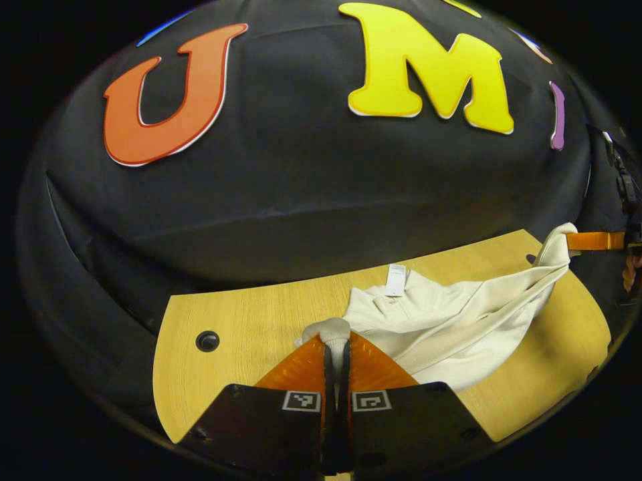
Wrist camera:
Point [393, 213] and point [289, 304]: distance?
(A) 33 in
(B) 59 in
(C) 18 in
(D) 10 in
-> D
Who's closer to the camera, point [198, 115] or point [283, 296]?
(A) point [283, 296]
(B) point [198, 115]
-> B
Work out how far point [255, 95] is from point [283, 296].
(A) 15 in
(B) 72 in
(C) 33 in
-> A
